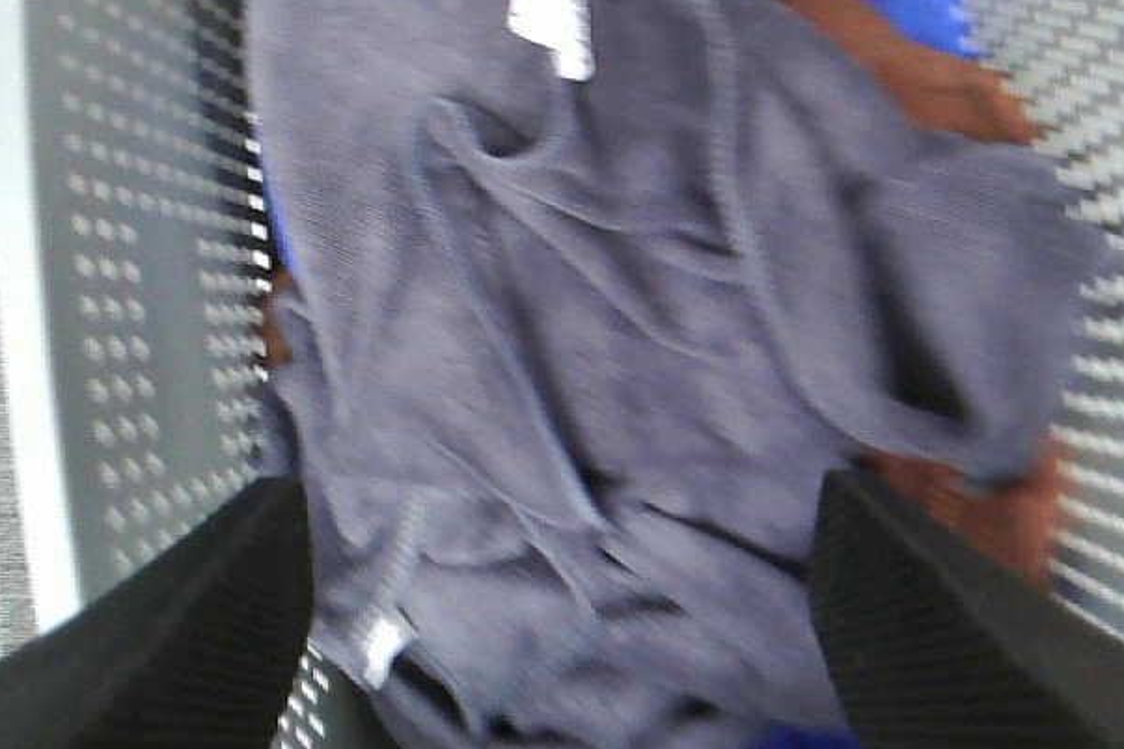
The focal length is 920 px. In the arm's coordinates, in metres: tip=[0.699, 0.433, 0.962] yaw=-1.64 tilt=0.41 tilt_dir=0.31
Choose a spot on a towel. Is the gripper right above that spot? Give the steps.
Towel: at (599, 321)
Where the gripper would land: (630, 412)
Error right in the picture ~ -0.010 m
Error up in the picture ~ 0.027 m
Picture right, in the arm's axes = (cos(yaw), sin(yaw)) = (cos(-1.64), sin(-1.64)) = (-0.069, -0.998)
Picture up, in the arm's axes = (-sin(yaw), cos(yaw)) = (0.998, -0.069)
Move = error right * picture right + error up * picture up = -0.010 * (-0.069, -0.998) + 0.027 * (0.998, -0.069) = (0.028, 0.008) m
New position = tip + move = (0.699, 0.433) + (0.028, 0.008) = (0.727, 0.441) m
Length of the move = sqrt(0.028**2 + 0.008**2) = 0.029 m
Lined up (within 0.02 m)? 0.029 >= 0.02, so no
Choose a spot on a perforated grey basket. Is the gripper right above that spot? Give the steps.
Perforated grey basket: at (135, 265)
Where the gripper would land: (630, 412)
Error right in the picture ~ -0.132 m
Error up in the picture ~ 0.041 m
Picture right, in the arm's axes = (cos(yaw), sin(yaw)) = (cos(-1.64), sin(-1.64)) = (-0.069, -0.998)
Picture up, in the arm's axes = (-sin(yaw), cos(yaw)) = (0.998, -0.069)
Move = error right * picture right + error up * picture up = -0.132 * (-0.069, -0.998) + 0.041 * (0.998, -0.069) = (0.050, 0.129) m
New position = tip + move = (0.699, 0.433) + (0.050, 0.129) = (0.749, 0.562) m
Length of the move = sqrt(0.050**2 + 0.129**2) = 0.138 m
Lined up (within 0.02 m)? 0.138 >= 0.02, so no
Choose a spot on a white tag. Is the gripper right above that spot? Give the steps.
White tag: at (547, 4)
Where the gripper would land: (630, 412)
Error right in the picture ~ -0.021 m
Error up in the picture ~ 0.110 m
Picture right, in the arm's axes = (cos(yaw), sin(yaw)) = (cos(-1.64), sin(-1.64)) = (-0.069, -0.998)
Picture up, in the arm's axes = (-sin(yaw), cos(yaw)) = (0.998, -0.069)
Move = error right * picture right + error up * picture up = -0.021 * (-0.069, -0.998) + 0.110 * (0.998, -0.069) = (0.111, 0.013) m
New position = tip + move = (0.699, 0.433) + (0.111, 0.013) = (0.810, 0.446) m
Length of the move = sqrt(0.111**2 + 0.013**2) = 0.112 m
Lined up (within 0.02 m)? 0.112 >= 0.02, so no
